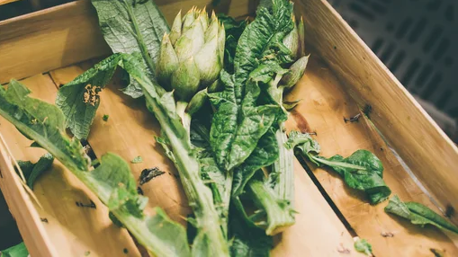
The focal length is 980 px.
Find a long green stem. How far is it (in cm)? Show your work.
Pixel: (277, 190)
Endpoints: (273, 234), (282, 127)
Apparent span = √((282 - 273)² + (234 - 127)²) = 107 px
Physical span ≈ 10.9 cm
Distance = focal length · physical span / apparent span = 980 · 10.9 / 107 = 99.8 cm
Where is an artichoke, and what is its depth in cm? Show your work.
Pixel: (192, 53)
Endpoints: (176, 96), (206, 12)
Apparent span = √((206 - 176)² + (96 - 12)²) = 89 px
Physical span ≈ 9.5 cm
Distance = focal length · physical span / apparent span = 980 · 9.5 / 89 = 104.6 cm
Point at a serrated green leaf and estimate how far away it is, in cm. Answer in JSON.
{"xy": [108, 1], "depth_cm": 109.8}
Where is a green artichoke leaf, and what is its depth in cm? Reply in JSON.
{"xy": [248, 84], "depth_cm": 103.5}
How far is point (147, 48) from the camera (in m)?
1.095
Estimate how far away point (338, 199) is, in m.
1.025
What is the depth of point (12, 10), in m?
1.341
